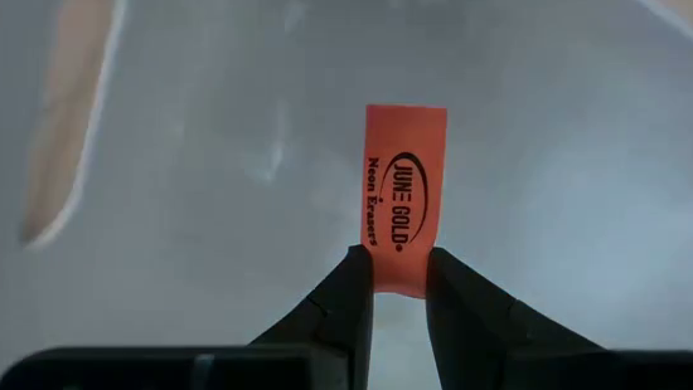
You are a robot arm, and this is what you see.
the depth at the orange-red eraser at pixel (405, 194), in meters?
0.097 meters.

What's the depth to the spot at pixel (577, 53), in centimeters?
12.8 centimeters.

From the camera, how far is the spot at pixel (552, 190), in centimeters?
15.1 centimeters.

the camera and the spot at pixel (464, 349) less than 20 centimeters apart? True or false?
True.

